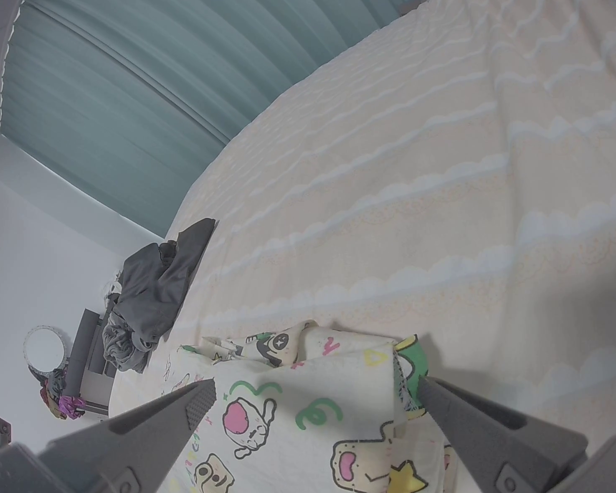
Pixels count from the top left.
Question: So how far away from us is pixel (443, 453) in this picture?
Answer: 0.061 m

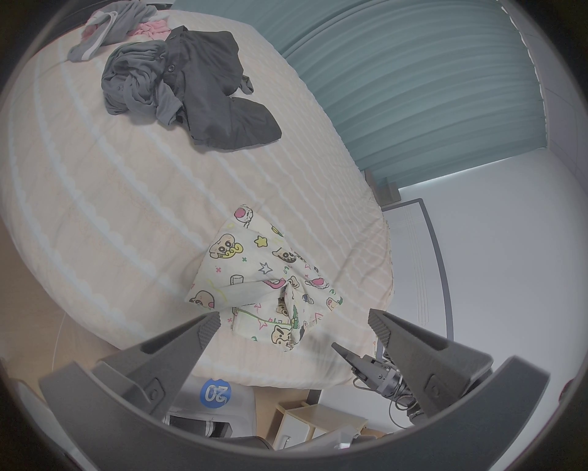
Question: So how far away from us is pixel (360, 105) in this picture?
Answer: 1.091 m

